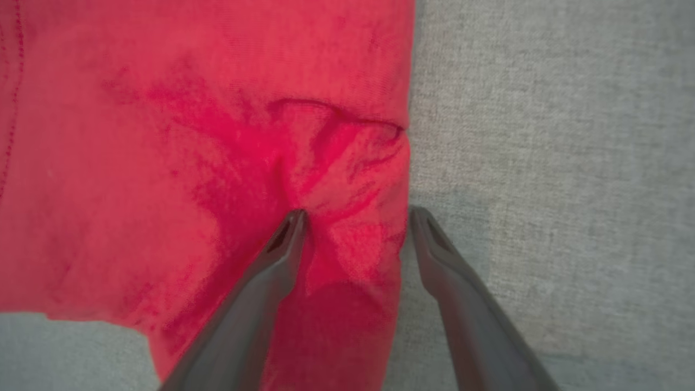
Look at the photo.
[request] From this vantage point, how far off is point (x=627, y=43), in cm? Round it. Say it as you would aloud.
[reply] Nine centimetres
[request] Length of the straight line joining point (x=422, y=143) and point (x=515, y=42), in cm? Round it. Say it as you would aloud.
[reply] Five centimetres
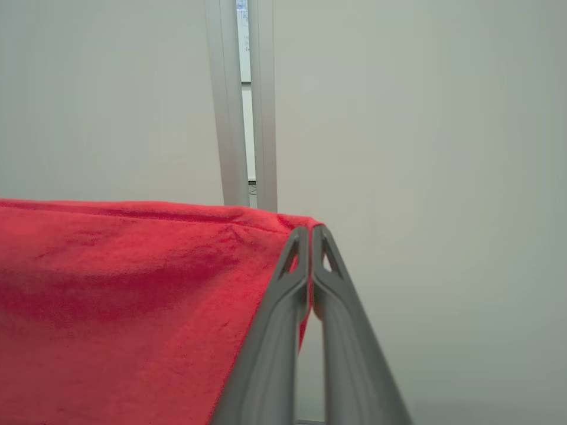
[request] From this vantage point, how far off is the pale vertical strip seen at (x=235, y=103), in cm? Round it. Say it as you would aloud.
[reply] Forty-one centimetres
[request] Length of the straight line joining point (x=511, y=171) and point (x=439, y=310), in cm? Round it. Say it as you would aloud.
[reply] Twenty-six centimetres
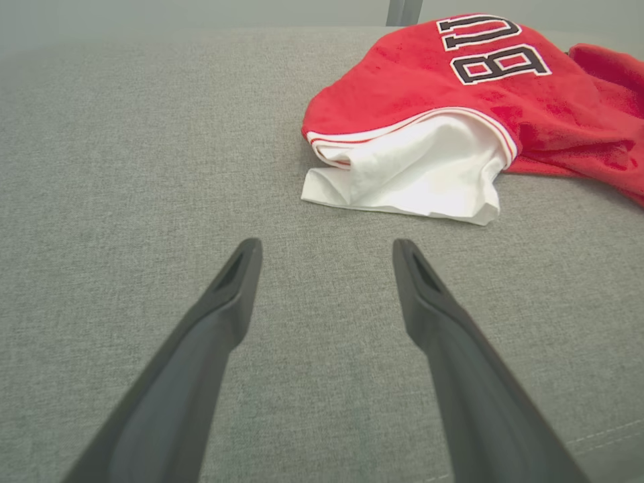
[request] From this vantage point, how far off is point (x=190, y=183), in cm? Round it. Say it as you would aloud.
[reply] Twenty-one centimetres
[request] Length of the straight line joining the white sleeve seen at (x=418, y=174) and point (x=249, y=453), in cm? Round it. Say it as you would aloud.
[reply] Eighteen centimetres
